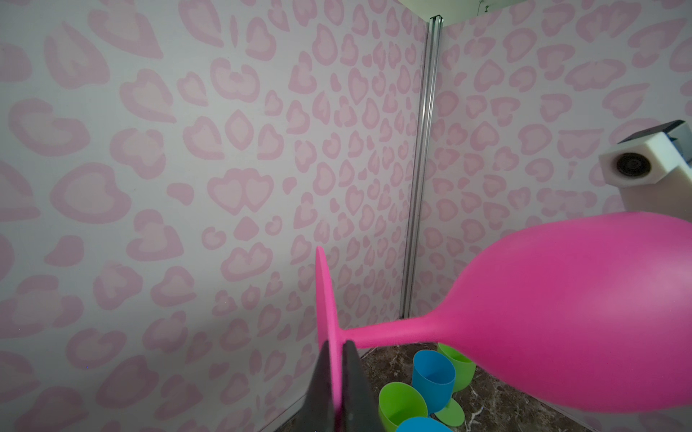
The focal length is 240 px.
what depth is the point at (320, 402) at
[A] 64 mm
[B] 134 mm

[A]

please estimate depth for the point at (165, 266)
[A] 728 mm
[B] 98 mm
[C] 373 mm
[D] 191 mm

[C]

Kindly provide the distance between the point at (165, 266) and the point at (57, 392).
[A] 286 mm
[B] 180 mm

[B]

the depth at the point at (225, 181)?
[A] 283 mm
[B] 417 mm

[B]

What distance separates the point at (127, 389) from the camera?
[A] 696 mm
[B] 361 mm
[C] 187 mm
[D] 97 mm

[B]

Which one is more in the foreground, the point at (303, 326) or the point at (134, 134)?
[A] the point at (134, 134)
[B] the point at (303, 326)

[A]

